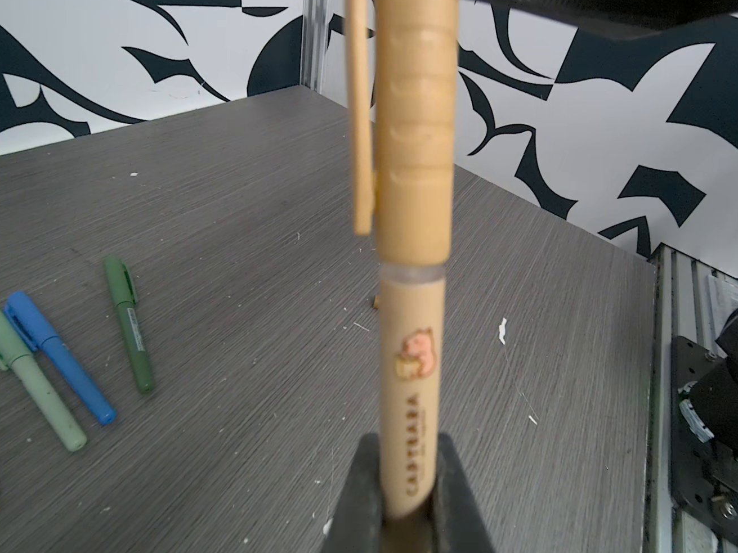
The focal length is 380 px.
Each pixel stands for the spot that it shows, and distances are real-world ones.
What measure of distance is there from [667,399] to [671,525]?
12.0 cm

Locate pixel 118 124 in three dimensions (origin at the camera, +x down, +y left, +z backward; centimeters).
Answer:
(-20.9, 36.1, -56.5)

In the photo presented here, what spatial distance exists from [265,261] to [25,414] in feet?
0.661

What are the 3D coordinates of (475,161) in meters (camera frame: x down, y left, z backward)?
(-0.204, -0.204, -0.682)

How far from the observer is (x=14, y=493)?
0.250 meters

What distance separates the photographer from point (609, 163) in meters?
0.554

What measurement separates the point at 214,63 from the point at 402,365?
28.03 inches

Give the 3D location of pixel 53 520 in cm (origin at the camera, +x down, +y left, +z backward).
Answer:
(12.8, 17.8, -24.4)

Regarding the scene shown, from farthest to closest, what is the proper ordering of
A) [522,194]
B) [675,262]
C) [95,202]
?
[522,194] > [675,262] > [95,202]

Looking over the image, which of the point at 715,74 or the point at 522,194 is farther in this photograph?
the point at 522,194

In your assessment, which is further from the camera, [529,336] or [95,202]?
[95,202]

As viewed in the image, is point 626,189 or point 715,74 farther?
point 626,189

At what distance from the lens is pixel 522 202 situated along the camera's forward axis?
584 millimetres

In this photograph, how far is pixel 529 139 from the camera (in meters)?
0.605

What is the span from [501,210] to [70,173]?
551 millimetres

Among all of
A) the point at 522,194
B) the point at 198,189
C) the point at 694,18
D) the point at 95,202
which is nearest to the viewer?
the point at 694,18

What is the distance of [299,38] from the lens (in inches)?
28.96

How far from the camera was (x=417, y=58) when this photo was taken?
0.051 m

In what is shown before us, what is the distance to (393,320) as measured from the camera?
0.063 meters

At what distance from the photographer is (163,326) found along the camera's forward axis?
33.7cm

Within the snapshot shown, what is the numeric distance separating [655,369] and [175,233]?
1.764 ft

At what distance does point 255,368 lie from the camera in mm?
324

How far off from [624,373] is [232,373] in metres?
0.379
